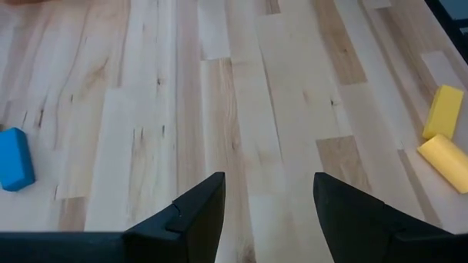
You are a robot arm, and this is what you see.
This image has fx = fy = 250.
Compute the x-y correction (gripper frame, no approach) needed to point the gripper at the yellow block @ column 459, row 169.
0.200 m to the right; 0.056 m down
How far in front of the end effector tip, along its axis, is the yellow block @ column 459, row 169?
0.126 m
